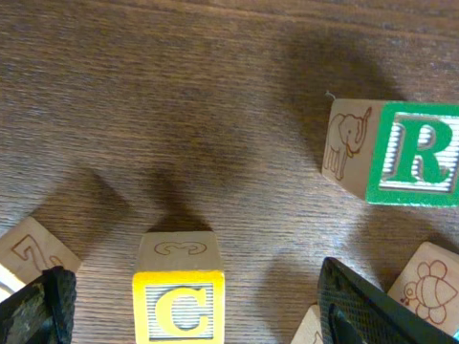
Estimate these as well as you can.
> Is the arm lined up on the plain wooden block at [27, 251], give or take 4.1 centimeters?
nope
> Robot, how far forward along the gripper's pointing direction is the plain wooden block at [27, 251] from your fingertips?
around 0.015 meters
